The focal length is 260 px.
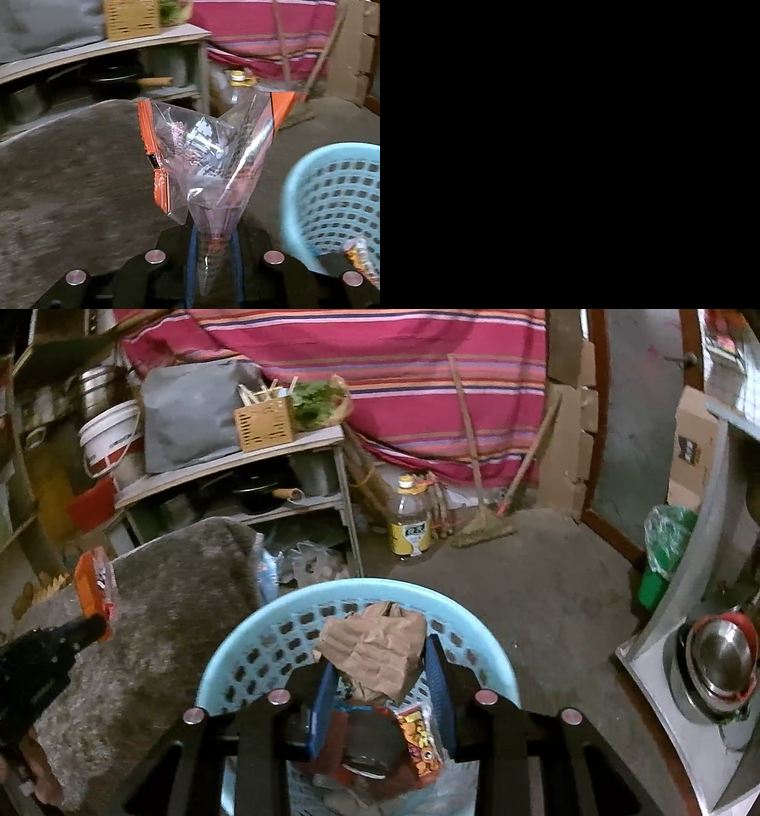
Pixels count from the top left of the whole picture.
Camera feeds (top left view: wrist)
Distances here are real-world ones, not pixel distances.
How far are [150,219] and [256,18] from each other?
1.193m

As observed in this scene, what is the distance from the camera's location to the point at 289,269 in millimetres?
67

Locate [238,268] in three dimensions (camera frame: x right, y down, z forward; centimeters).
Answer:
(1.4, 3.6, 7.4)

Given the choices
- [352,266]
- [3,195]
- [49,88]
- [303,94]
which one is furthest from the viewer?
[303,94]

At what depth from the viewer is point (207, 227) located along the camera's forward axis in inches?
3.76

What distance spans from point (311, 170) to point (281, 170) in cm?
76.9

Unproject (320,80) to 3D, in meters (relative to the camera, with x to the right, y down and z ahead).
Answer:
(0.820, -0.464, 1.431)

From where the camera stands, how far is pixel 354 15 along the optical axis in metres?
1.183

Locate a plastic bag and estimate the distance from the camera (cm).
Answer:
[214,163], 10.4 cm

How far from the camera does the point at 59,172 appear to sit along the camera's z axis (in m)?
0.299

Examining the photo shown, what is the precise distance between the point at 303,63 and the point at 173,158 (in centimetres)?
148.7

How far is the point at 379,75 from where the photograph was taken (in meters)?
1.208

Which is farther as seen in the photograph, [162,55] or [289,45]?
[289,45]

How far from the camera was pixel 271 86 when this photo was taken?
133.7 cm

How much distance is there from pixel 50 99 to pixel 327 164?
0.877 m

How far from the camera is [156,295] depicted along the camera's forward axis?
0.064 m

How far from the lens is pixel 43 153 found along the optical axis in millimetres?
335
